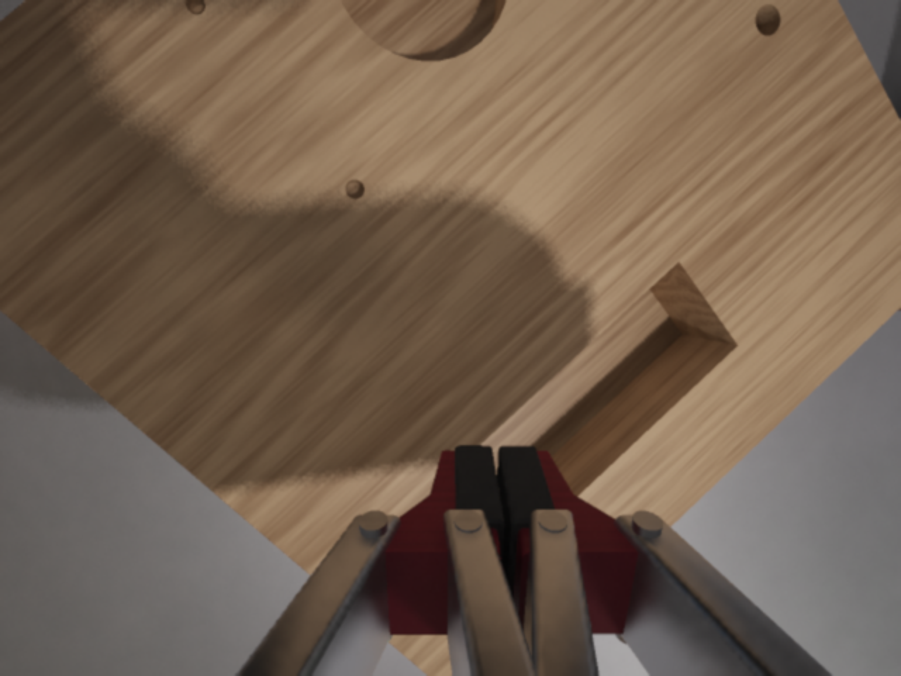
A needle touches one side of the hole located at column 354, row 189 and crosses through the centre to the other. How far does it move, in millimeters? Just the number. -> 5
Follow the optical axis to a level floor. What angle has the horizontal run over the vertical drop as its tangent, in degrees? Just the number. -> 13
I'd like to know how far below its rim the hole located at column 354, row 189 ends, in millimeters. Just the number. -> 4
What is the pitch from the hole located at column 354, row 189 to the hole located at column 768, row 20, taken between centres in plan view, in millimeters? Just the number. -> 123
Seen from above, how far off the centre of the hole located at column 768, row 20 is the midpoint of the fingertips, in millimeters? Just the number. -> 143
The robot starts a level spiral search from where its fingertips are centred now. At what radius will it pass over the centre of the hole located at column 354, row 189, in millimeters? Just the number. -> 71
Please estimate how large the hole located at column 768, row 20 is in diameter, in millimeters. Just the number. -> 8
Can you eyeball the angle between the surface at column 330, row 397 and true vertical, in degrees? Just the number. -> 90
